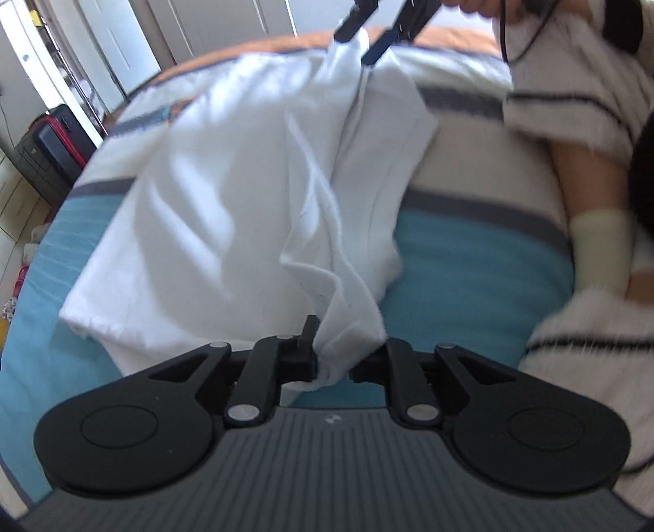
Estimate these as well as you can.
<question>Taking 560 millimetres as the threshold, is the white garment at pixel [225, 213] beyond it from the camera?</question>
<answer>No</answer>
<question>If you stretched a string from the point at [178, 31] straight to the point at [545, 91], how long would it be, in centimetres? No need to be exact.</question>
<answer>~201 centimetres</answer>
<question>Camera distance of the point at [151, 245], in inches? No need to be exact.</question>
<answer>~10 inches</answer>
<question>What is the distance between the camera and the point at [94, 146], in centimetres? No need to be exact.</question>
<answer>~92 centimetres</answer>
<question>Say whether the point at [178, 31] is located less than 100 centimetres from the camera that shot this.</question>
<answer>No</answer>
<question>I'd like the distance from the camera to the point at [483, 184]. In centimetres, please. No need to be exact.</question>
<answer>~24 centimetres</answer>
